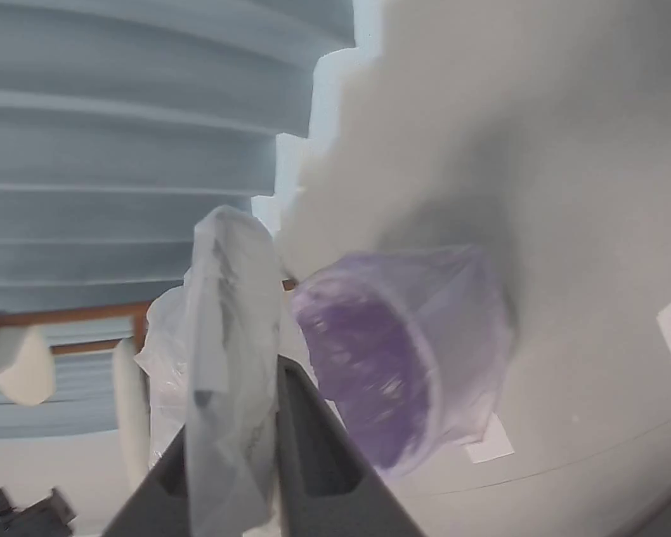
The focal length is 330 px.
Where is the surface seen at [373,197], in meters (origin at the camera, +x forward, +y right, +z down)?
(0.585, 0.069, -0.125)

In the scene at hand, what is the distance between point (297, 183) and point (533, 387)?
1.968 feet

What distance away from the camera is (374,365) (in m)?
0.408

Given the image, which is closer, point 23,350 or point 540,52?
point 540,52

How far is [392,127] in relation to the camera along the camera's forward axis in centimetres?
52.4

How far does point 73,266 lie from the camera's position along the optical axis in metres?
0.707

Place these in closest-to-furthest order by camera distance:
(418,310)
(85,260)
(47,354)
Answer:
1. (418,310)
2. (47,354)
3. (85,260)

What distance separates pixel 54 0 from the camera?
25.8 centimetres

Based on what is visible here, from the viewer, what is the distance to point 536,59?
1.101 ft

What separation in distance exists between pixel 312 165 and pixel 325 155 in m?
0.045

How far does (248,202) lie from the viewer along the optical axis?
2.920 ft

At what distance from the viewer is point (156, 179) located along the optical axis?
0.588 metres

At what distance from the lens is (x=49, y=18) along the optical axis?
27.3 centimetres

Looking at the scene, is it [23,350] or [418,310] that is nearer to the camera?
[418,310]

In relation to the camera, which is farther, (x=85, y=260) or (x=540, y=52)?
(x=85, y=260)

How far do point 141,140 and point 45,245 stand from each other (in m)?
0.422

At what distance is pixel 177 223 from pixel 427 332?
683 millimetres

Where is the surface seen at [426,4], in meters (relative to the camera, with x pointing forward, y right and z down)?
(0.415, 0.166, -0.402)

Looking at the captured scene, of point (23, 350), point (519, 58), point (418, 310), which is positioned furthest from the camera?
point (23, 350)

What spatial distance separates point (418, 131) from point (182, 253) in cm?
74.2

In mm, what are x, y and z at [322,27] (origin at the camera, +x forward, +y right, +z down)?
(476, -7, -413)

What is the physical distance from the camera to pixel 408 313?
0.291m

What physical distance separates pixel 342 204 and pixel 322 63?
1.009 ft
